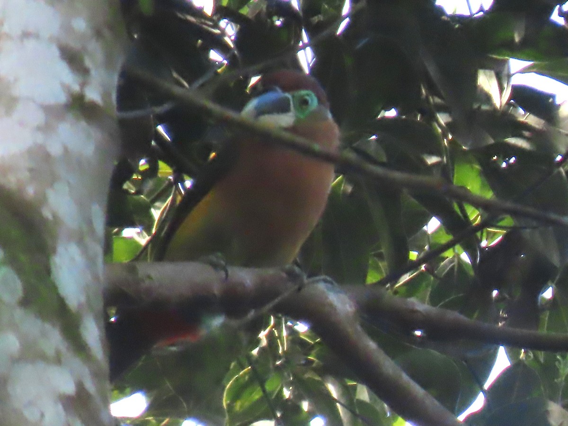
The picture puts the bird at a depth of 823 millimeters.
